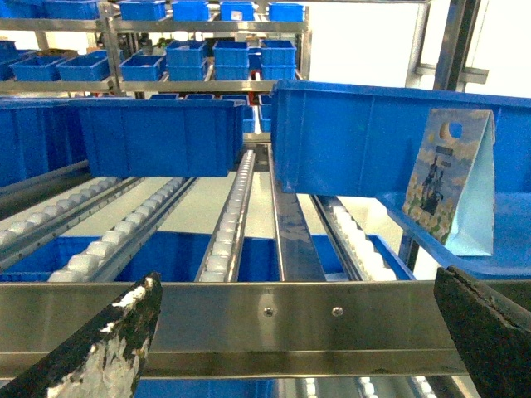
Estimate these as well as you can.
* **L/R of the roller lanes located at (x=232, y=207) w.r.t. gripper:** left
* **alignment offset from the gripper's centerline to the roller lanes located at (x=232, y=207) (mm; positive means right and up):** [-77, -209]
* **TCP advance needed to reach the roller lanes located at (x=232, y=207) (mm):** 389
